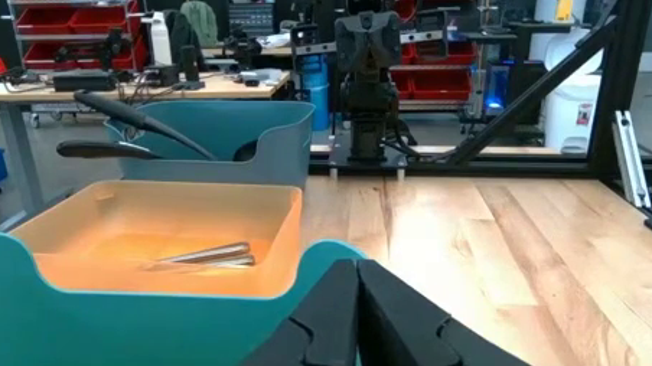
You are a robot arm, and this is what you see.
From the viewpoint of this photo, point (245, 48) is 115 inches away.
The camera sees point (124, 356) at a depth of 12 inches.
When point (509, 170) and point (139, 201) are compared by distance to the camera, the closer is point (139, 201).
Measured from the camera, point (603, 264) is 20 inches away.
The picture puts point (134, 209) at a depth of 20 inches.
